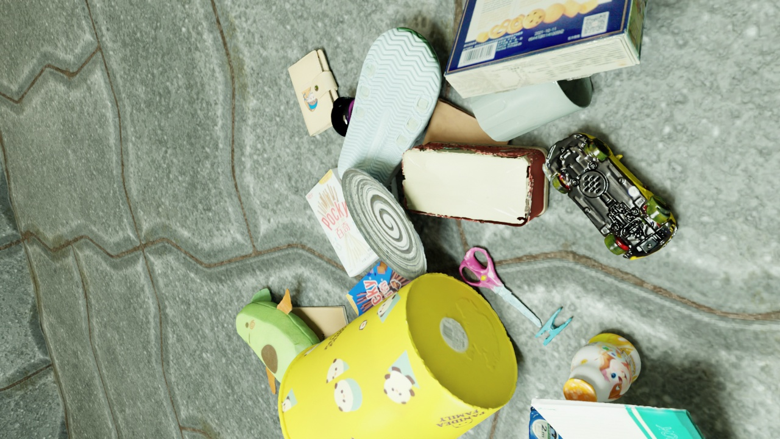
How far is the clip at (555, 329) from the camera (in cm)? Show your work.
Endpoints: (543, 344), (571, 316)
Actual size ≈ 4.9 cm
Size in pixels = √((571 − 543)² + (344 − 316)²) = 40 px
Focal length ≈ 560 px
Distance = focal length × actual size ÷ size in pixels = 560 × 4.9 ÷ 40 = 68.6 cm
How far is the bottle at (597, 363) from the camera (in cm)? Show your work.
Endpoints: (570, 367), (641, 367)
Actual size ≈ 7.7 cm
Size in pixels = 641 − 570 = 71 px
Distance = focal length × actual size ÷ size in pixels = 560 × 7.7 ÷ 71 = 60.7 cm
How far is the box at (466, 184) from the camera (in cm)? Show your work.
Endpoints: (401, 182), (548, 188)
Actual size ≈ 17.6 cm
Size in pixels = √((548 − 401)² + (188 − 182)²) = 147 px
Distance = focal length × actual size ÷ size in pixels = 560 × 17.6 ÷ 147 = 67.0 cm
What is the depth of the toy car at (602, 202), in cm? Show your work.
Endpoints: (554, 143), (660, 248)
Actual size ≈ 15.8 cm
Size in pixels = √((660 − 554)² + (248 − 143)²) = 149 px
Distance = focal length × actual size ÷ size in pixels = 560 × 15.8 ÷ 149 = 59.4 cm
